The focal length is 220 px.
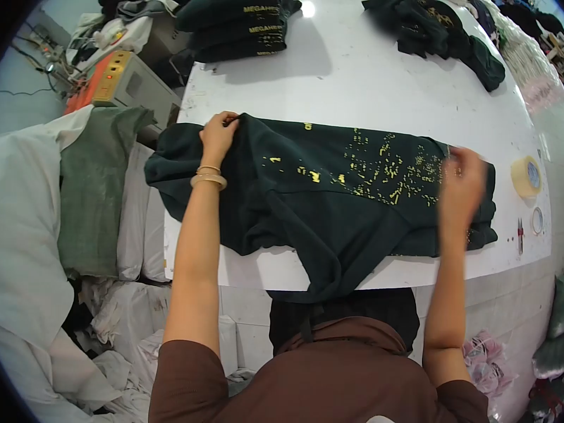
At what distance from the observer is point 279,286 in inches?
16.55

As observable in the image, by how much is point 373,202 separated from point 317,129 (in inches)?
7.26

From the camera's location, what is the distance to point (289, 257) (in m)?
0.42

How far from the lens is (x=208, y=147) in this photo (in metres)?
0.40

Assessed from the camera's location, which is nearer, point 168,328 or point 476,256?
point 168,328

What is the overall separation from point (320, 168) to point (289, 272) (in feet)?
0.70

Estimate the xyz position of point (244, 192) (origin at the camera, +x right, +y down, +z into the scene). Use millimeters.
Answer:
(-73, -37, 419)

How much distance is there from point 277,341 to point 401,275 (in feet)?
1.03

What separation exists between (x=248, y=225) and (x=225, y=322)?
3.235ft

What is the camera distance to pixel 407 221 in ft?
1.17

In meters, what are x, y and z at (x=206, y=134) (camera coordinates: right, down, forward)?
(-0.158, -0.158, 0.412)

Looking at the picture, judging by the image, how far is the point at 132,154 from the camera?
2.987ft

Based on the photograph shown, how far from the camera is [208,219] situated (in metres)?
0.35

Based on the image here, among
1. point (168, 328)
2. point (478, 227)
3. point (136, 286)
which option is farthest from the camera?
point (136, 286)

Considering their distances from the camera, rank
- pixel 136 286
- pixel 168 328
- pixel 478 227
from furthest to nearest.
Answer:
1. pixel 136 286
2. pixel 478 227
3. pixel 168 328

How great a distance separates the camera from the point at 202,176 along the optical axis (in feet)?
1.23

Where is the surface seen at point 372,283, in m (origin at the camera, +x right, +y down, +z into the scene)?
(0.179, 0.145, 0.388)

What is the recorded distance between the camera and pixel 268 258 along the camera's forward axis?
0.43 meters

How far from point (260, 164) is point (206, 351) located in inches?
12.13

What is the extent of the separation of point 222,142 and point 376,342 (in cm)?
49.6

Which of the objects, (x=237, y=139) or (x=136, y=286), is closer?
(x=237, y=139)

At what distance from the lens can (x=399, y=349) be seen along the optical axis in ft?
1.09
